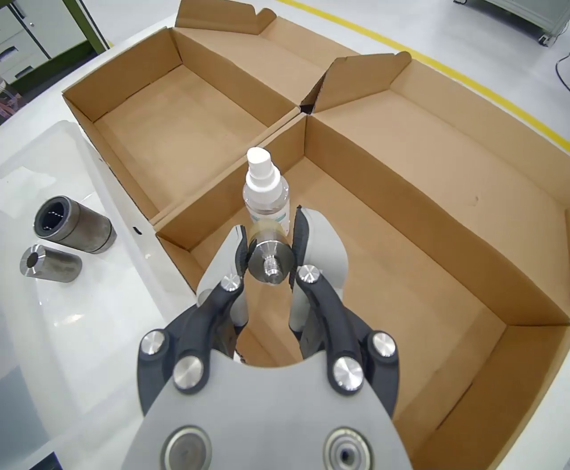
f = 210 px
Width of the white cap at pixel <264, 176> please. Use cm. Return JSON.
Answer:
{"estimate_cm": 2.5}
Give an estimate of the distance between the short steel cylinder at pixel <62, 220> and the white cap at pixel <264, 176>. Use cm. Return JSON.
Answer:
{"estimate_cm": 23.1}
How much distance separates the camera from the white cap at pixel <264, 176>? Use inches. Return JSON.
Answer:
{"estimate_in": 5.8}
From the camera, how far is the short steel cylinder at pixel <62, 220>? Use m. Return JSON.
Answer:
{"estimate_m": 0.217}
